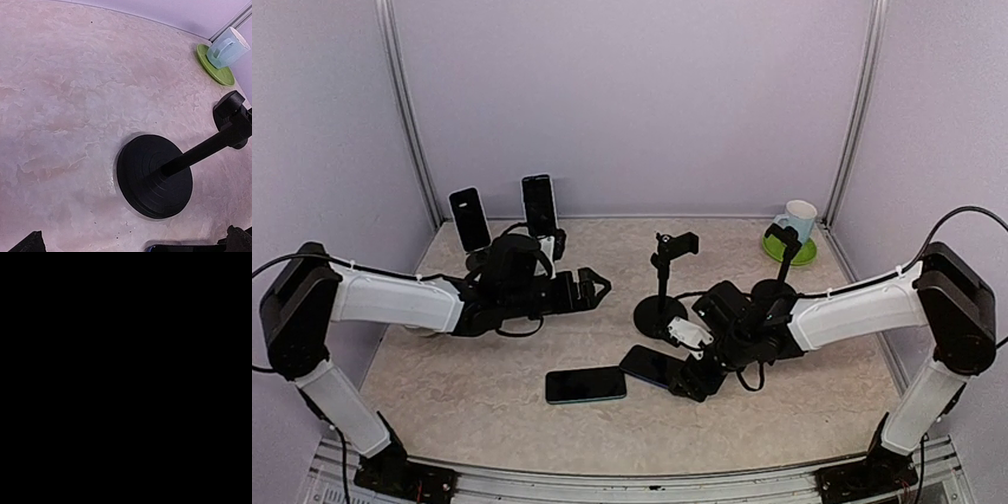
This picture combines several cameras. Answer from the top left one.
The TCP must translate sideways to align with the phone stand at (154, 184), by 1.0 in to the right.
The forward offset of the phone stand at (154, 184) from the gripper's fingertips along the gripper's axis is 5.5 in.
